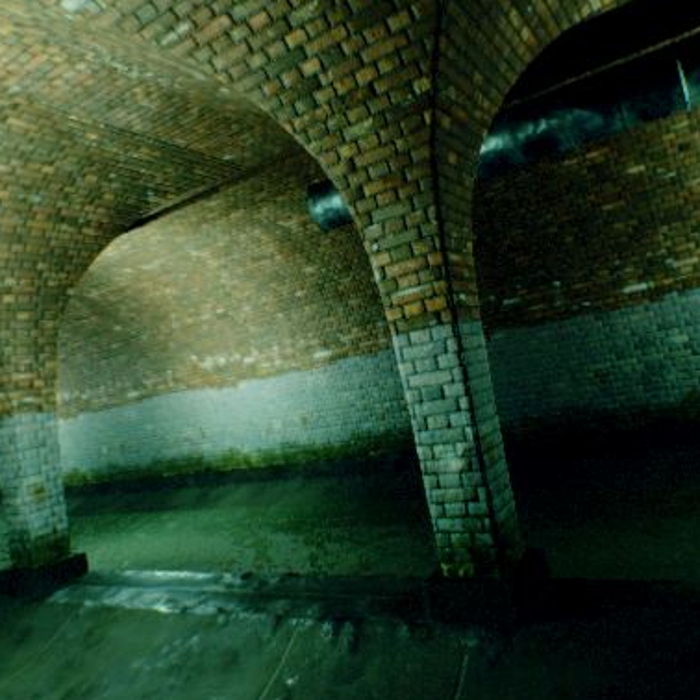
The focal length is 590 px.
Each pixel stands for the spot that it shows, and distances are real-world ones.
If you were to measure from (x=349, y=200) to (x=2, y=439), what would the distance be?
491 centimetres

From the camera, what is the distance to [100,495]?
13315mm

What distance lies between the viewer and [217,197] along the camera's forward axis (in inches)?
310

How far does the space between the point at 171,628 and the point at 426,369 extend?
2.91m

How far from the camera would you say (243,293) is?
34.8 ft

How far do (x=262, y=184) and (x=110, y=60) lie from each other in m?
3.26

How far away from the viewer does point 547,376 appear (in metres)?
8.34

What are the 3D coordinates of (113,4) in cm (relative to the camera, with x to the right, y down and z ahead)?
(-146, -214, 352)

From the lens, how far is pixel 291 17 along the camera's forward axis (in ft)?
11.1

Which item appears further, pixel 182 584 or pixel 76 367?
pixel 76 367

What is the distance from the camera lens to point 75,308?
1227 cm

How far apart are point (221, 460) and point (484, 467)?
28.7 ft

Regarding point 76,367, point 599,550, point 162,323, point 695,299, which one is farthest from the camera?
point 76,367

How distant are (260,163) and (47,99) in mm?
2751

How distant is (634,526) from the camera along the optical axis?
248 inches

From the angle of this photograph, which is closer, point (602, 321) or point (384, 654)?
point (384, 654)

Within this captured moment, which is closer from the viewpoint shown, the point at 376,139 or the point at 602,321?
the point at 376,139

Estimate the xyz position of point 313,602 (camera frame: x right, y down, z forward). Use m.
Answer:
(-0.27, 1.85, 4.51)

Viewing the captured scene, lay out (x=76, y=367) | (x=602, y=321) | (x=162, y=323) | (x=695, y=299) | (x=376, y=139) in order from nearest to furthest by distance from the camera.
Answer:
(x=376, y=139)
(x=695, y=299)
(x=602, y=321)
(x=162, y=323)
(x=76, y=367)

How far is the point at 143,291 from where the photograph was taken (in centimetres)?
1134

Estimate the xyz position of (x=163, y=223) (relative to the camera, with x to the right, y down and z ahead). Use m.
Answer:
(-2.73, -1.88, 8.56)

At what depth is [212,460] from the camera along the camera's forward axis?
1180 cm

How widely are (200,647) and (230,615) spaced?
0.28 m
